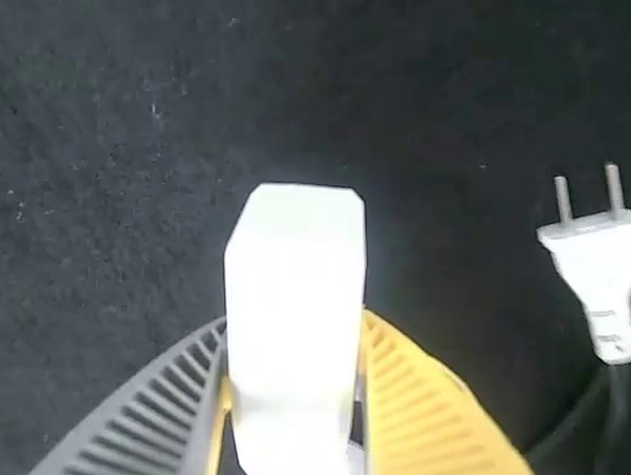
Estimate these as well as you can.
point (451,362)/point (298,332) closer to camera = point (298,332)
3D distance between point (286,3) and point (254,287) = 7.4 cm
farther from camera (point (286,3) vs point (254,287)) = point (286,3)
